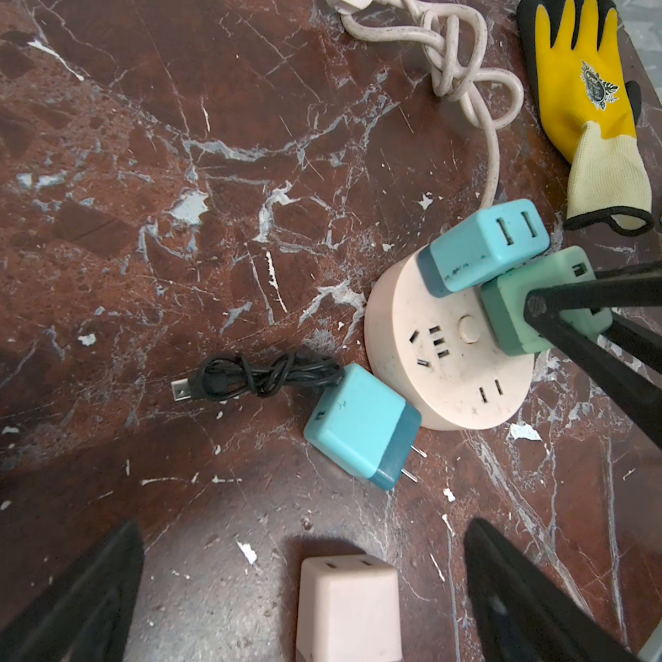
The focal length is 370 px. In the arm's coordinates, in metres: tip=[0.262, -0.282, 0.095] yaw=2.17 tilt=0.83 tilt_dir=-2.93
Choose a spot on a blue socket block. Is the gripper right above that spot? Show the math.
Blue socket block: at (362, 426)
Going straight down, the gripper lands at: (232, 497)
Error right in the picture ~ 0.054 m
Error up in the picture ~ 0.029 m
Picture right, in the arm's axes = (cos(yaw), sin(yaw)) = (cos(2.17), sin(2.17)) = (-0.564, 0.826)
Picture up, in the arm's axes = (-sin(yaw), cos(yaw)) = (-0.826, -0.564)
Move = error right * picture right + error up * picture up = 0.054 * (-0.564, 0.826) + 0.029 * (-0.826, -0.564) = (-0.054, 0.028) m
New position = tip + move = (0.262, -0.282) + (-0.054, 0.028) = (0.208, -0.254) m
Distance to move = sqrt((-0.054)**2 + 0.028**2) = 0.061 m
Lined up (within 0.02 m)? 0.061 >= 0.02, so no
